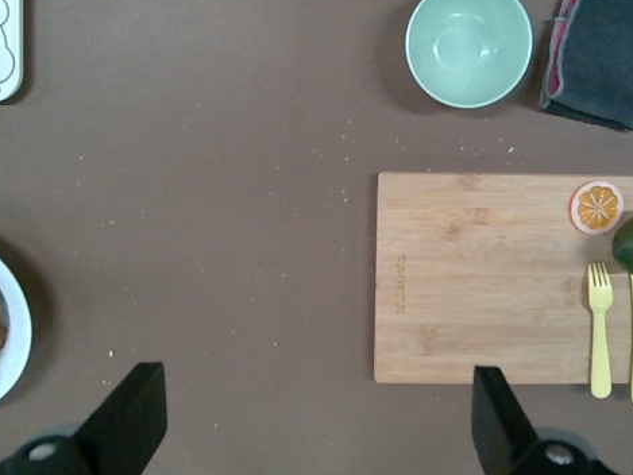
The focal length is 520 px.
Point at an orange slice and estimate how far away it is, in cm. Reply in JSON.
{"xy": [595, 203], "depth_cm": 55.0}
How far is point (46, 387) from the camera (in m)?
0.60
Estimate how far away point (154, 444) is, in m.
0.14
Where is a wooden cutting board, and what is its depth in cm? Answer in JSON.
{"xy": [482, 257], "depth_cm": 56.2}
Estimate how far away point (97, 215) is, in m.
0.57
